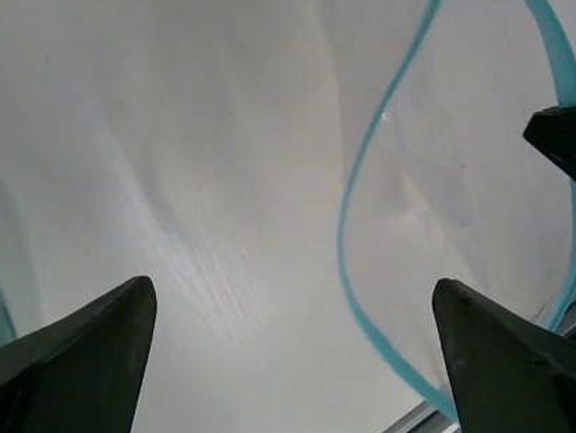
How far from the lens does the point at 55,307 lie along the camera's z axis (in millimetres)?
356

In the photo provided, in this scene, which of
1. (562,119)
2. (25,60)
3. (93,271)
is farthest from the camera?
(93,271)

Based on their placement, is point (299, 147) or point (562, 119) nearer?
point (562, 119)

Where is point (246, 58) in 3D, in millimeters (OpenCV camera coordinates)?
(-29, -113, 387)

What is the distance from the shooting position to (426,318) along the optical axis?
49.0 cm

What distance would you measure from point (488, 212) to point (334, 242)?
0.168 meters

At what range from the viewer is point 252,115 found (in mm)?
395

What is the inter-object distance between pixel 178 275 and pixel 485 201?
0.294 metres

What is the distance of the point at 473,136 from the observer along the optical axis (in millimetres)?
486

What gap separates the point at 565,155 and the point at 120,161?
10.59 inches

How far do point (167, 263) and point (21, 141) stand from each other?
122 millimetres

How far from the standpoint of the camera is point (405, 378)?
0.491m

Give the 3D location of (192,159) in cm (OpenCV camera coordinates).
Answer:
(-6.7, -4.0, 38.1)

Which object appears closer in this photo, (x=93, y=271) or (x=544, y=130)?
(x=544, y=130)

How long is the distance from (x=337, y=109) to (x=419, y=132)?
0.083m

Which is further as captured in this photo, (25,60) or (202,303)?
(202,303)

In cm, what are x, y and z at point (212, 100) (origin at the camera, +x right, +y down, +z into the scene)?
(-5.3, -8.2, 38.1)

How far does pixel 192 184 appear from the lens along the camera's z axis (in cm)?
38.3

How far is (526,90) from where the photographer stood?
506 mm

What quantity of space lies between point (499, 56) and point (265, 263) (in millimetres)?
288

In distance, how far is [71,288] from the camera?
358 millimetres

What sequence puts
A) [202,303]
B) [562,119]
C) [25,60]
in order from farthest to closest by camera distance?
[202,303] → [25,60] → [562,119]

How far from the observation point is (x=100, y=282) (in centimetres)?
36.6
